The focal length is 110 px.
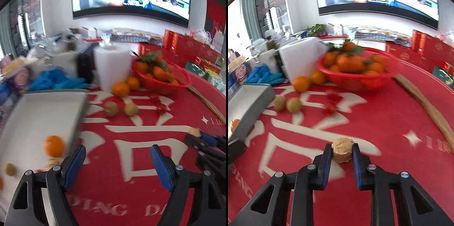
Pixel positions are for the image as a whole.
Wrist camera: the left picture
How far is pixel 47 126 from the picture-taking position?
189 millimetres

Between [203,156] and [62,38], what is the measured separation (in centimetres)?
34.6

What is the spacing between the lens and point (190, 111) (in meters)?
0.209

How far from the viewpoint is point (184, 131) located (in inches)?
6.90

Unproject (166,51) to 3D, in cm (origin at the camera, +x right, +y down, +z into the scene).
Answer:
(65.8, -78.9, 106.5)

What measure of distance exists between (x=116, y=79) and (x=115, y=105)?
68mm

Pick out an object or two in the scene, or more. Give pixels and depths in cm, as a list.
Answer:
- white tray (39, 111): 21.5 cm
- red tablecloth (155, 200): 10.4 cm
- orange (53, 145): 13.5 cm

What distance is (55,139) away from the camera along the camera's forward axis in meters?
0.140

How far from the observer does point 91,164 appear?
14.6 centimetres

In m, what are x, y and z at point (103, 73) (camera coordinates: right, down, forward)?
(-0.021, -0.085, 0.216)

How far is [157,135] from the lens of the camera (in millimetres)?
173

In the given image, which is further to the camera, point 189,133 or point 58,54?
point 58,54

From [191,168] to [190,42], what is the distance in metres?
1.492

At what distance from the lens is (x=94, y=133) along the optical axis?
0.594 ft

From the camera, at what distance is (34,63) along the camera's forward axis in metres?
0.214

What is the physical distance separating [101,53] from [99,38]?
61.69 inches

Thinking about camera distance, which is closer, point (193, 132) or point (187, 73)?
point (193, 132)

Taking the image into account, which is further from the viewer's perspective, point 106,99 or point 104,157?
point 106,99
